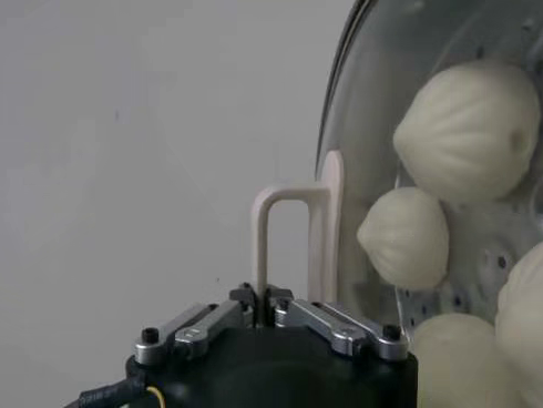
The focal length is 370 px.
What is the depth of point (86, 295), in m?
0.512
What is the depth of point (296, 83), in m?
0.485
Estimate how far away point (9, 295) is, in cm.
51.0
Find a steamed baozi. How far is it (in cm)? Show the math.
Location: (467, 114)
Endpoints: (416, 96), (530, 165)
Size in the image = sqrt((530 - 416)**2 + (165 - 96)**2) = 133 px
True size ~ 6.3 cm
Distance from the camera = focal length * true size / size in the image = 370 * 6.3 / 133 = 17.5 cm
